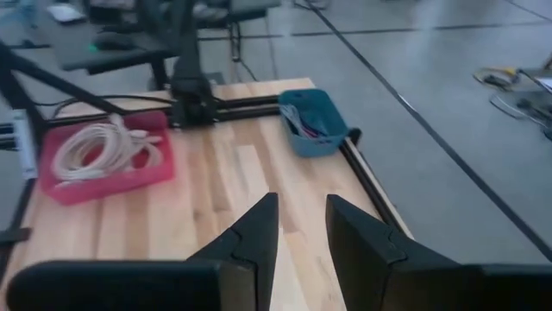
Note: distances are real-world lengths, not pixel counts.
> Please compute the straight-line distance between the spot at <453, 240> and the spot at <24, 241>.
1.89 m.
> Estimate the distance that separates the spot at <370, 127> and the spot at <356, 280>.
2.34 m.
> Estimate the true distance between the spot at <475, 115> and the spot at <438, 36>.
1.72 m.
